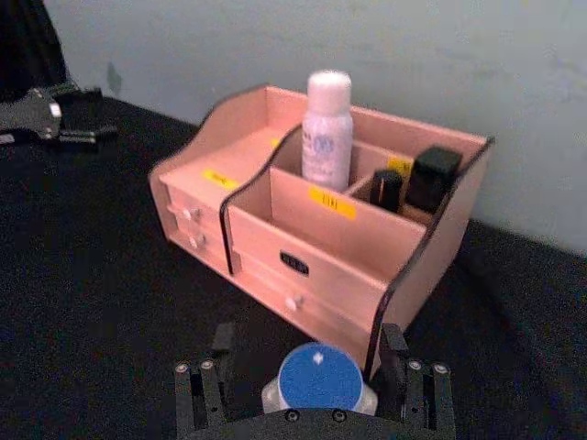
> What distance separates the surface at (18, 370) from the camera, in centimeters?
29.6 centimeters
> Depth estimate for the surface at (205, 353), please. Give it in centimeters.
30.6 centimeters
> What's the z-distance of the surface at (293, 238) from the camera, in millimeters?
286 millimeters
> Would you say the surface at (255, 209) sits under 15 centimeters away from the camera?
no
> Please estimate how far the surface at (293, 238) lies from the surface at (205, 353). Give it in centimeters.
12.5 centimeters
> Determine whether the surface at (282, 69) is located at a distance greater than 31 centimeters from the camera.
yes
